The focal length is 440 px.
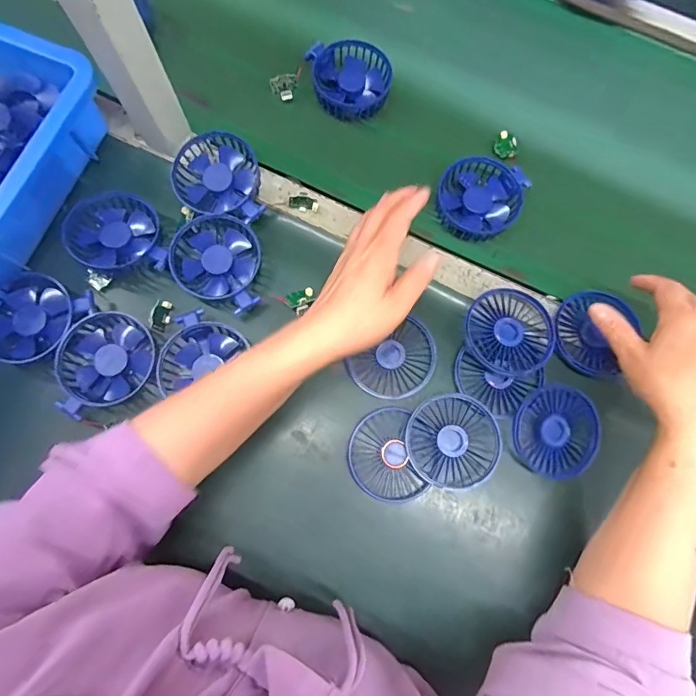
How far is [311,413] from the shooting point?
43.9 cm

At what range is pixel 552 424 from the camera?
0.427 m

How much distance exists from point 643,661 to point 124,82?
0.611m

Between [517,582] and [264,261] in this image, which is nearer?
[517,582]

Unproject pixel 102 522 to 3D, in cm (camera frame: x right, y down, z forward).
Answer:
(-15.9, 11.3, 28.7)

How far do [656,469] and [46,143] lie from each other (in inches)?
22.61

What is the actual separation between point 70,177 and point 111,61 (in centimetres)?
13.8

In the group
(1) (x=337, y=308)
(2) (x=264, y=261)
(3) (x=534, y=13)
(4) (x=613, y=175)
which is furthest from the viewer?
(4) (x=613, y=175)

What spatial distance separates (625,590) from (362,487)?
22.2cm

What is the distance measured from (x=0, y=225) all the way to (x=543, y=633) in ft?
1.895

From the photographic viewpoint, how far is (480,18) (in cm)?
58.0

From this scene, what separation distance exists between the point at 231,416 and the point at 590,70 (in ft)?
2.140

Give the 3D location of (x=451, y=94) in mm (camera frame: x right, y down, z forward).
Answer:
(148, -362, 634)

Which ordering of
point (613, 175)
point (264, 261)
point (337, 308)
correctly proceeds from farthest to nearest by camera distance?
point (613, 175) > point (264, 261) > point (337, 308)

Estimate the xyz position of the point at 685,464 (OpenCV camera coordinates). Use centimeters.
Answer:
(24.1, 8.3, 31.6)

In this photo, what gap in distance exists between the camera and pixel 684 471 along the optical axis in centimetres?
31.7

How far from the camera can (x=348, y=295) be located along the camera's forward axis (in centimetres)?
32.6

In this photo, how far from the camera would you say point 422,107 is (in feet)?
2.097

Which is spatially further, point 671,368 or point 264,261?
point 264,261

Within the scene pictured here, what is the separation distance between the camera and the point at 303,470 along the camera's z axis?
427mm

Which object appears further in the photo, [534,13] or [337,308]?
[534,13]

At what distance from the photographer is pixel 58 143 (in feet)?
1.348

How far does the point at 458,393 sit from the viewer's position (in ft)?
1.429
